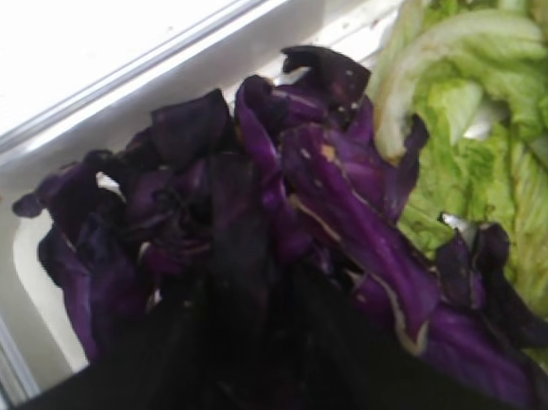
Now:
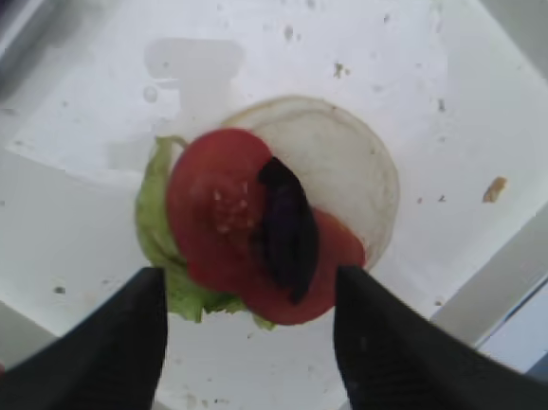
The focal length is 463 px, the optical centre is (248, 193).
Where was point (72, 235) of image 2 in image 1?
out of view
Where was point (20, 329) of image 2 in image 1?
out of view
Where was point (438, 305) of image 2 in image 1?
out of view
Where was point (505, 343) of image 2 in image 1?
out of view
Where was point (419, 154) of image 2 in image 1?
out of view
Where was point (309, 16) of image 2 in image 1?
out of view
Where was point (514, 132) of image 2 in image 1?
out of view
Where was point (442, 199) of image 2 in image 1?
out of view
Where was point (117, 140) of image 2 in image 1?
out of view
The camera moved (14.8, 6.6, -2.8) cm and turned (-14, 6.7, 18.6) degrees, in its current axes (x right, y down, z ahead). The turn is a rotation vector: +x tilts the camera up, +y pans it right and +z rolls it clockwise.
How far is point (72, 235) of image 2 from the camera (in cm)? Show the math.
Same point in image 1: out of view, so can't triangulate
Estimated depth ≈ 20.6 cm
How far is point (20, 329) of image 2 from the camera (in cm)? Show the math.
Same point in image 1: out of view, so can't triangulate
Estimated depth ≈ 21.2 cm
